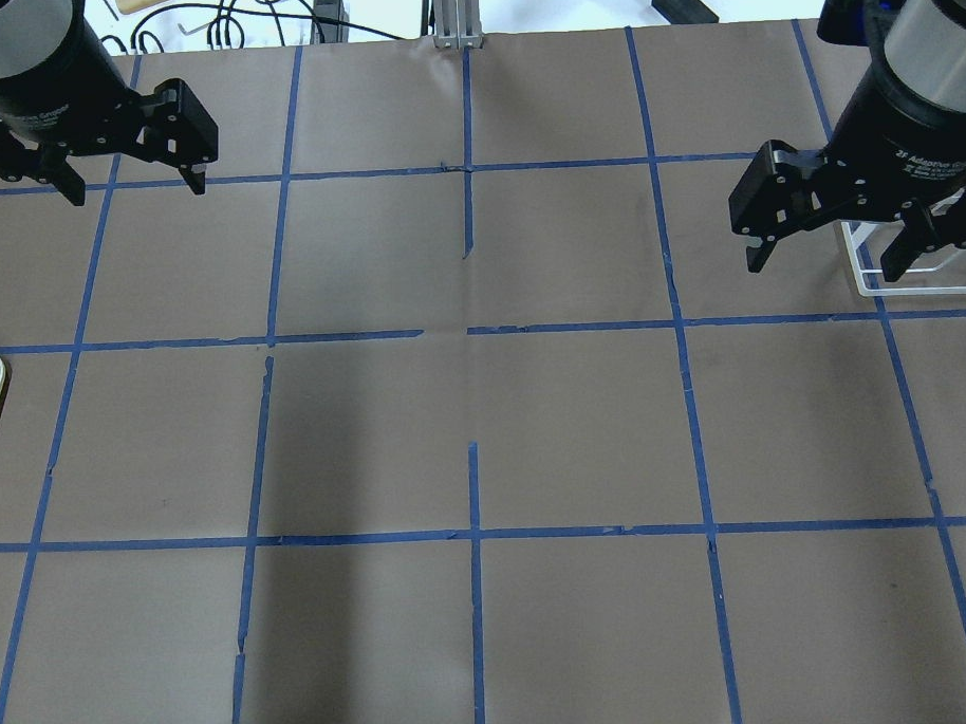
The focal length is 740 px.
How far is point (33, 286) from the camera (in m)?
0.946
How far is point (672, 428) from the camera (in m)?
0.822
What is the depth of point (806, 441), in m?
0.805
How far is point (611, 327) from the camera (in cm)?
87.3
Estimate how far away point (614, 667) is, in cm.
72.1
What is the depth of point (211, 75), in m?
1.083
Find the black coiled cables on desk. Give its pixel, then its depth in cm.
(317, 1), 121.6 cm
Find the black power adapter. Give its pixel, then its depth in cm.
(672, 1), 116.2 cm
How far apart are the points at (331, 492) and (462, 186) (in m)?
0.430
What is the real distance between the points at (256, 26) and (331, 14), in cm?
12.7
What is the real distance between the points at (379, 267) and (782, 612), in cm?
59.0
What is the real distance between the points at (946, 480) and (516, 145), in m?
0.636
